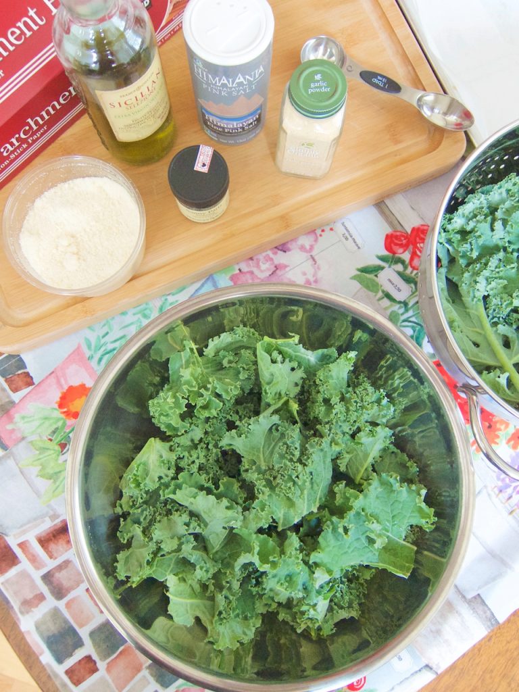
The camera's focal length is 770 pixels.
From the image, the width of the small glass jar at (311,118) is estimated at 4.2 cm.
Side to side, the width of the green jar lid at (317,88) is about 3.9 cm.
The physical width of the black jar lid at (199,176) comes out to 4.5 cm.
To fit around the grated parmesan cheese at (80,232), the fingers should spread 9.0 cm.
The distance separating the black jar lid at (199,176) and the green jar lid at (317,88) is roughly 10.3 cm.
